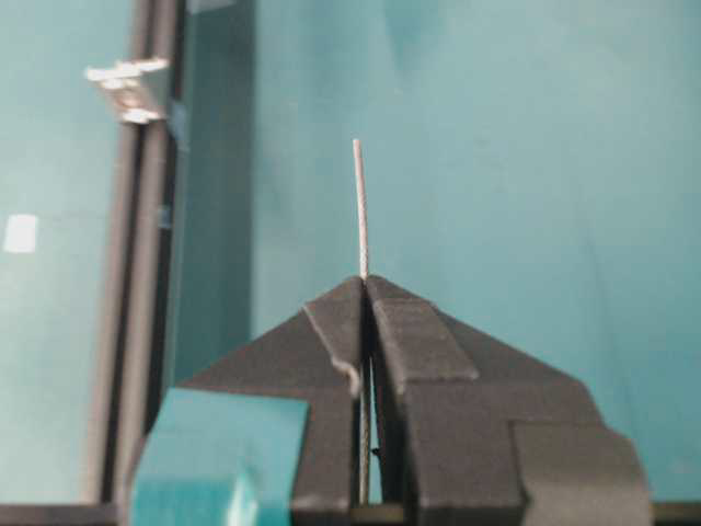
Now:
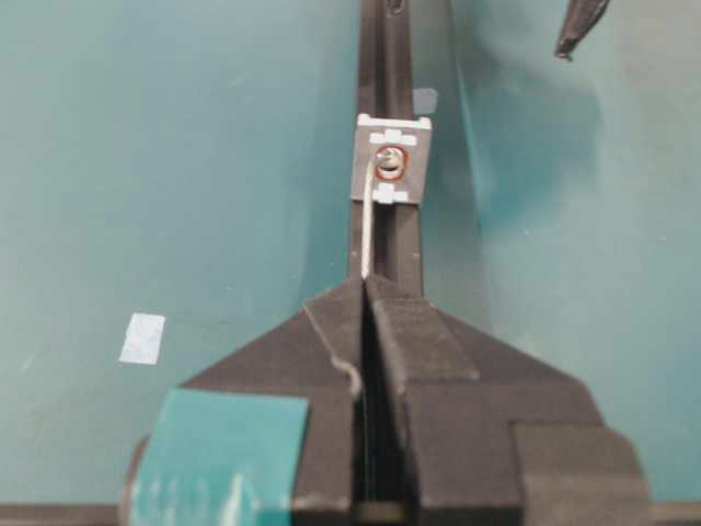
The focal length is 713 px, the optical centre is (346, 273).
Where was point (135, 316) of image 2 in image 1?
[13, 217]
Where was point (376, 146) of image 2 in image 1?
[111, 90]
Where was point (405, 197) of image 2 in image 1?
[154, 115]
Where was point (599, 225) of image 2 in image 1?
[350, 92]
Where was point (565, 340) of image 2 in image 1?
[306, 192]
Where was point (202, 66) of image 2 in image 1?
[52, 0]
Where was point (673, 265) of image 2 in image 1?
[401, 118]
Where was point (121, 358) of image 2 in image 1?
[7, 249]
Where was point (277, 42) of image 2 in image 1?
out of view
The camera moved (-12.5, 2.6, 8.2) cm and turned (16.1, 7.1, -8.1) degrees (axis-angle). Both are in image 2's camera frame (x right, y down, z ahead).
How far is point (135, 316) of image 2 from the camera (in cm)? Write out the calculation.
Same point in image 1: (13, 217)
Lens distortion: small
With the camera's turn undone = (13, 217) rotated by (-16.1, -7.1, 8.1) degrees = (-108, 365)
Shift in x = -108 - 135 = -243 px
Pixels from centre = -108 - 346 = -454 px
Depth = (focal length * move right - pixels from centre * move ahead) / shift = (713 * (-12.5) - (-454) * 8.2) / (-243) = (-8912.5 - (-3722.8)) / (-243) = -5189.7 / (-243) = 21.4 cm
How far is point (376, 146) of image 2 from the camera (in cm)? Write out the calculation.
Same point in image 1: (111, 90)
Lens distortion: small
With the camera's turn undone = (111, 90) rotated by (-16.1, -7.1, 8.1) degrees = (34, 253)
Shift in x = 34 - 376 = -342 px
Pixels from centre = 34 - 346 = -312 px
Depth = (focal length * move right - pixels from centre * move ahead) / shift = (713 * (-12.5) - (-312) * 8.2) / (-342) = (-8912.5 - (-2558.4)) / (-342) = -6354.1 / (-342) = 18.6 cm
